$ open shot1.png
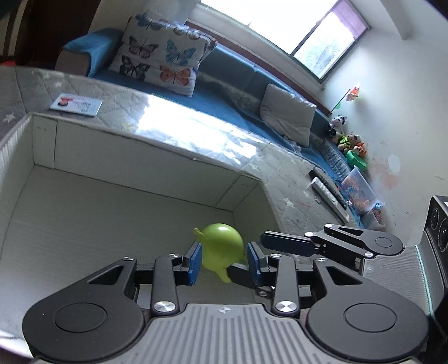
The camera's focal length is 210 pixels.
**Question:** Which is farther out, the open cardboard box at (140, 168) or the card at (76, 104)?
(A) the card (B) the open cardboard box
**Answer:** A

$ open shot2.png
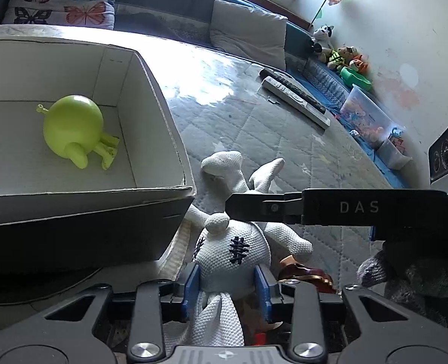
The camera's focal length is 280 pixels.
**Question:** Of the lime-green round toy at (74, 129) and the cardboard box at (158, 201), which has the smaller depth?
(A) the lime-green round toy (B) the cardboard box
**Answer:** B

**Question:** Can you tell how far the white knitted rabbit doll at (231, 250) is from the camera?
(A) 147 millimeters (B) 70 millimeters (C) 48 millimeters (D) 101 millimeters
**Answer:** A

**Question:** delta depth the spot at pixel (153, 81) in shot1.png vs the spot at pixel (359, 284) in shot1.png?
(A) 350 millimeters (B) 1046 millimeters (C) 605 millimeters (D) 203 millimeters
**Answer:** B

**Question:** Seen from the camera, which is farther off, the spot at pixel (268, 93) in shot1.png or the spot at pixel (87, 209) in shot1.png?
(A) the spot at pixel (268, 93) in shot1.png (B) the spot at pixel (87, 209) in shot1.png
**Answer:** A

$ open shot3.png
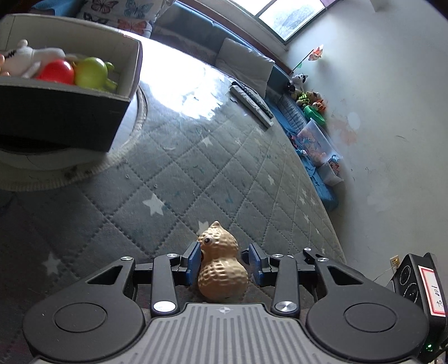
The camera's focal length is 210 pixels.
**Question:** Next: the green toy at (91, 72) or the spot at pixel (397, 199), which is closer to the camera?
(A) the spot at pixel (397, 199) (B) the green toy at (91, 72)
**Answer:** B

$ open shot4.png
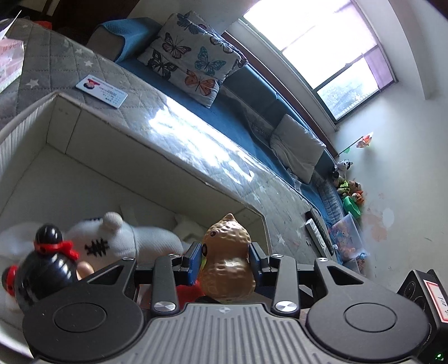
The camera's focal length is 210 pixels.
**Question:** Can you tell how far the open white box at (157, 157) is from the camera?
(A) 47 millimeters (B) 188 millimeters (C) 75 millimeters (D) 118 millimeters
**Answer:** B

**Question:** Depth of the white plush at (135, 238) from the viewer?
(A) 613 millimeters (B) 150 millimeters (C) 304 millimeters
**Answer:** B

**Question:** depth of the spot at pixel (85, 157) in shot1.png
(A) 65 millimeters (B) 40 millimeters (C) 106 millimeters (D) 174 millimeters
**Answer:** D

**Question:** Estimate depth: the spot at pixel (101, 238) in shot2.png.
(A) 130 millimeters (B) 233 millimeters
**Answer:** A

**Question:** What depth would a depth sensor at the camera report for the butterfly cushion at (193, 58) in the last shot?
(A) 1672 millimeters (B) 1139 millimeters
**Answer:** B

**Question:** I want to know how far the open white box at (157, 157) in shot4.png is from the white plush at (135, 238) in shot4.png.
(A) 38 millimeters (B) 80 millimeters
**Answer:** B

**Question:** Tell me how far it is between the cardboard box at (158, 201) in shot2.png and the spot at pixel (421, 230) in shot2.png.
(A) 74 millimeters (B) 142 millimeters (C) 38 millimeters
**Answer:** B

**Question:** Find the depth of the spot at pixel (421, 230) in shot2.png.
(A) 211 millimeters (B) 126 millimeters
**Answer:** B

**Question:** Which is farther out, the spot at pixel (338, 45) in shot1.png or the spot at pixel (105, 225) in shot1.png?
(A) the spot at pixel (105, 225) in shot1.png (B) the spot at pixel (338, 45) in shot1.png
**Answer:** B

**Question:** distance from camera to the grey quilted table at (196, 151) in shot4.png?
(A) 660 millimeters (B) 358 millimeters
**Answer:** B

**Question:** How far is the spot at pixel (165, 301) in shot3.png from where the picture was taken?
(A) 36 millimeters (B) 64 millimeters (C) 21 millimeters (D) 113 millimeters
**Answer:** B

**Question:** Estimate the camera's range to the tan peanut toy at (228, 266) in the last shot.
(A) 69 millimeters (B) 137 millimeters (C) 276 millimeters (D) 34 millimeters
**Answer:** B

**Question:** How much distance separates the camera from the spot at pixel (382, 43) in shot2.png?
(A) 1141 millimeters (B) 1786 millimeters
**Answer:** B

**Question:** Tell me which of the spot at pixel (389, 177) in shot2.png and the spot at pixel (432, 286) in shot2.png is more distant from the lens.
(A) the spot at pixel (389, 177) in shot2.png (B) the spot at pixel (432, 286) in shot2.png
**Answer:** A

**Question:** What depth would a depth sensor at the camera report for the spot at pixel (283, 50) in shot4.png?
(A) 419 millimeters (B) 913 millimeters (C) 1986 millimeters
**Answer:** C

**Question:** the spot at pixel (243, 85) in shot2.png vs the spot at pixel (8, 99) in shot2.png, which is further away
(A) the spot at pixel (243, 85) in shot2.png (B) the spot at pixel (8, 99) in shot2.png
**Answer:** A

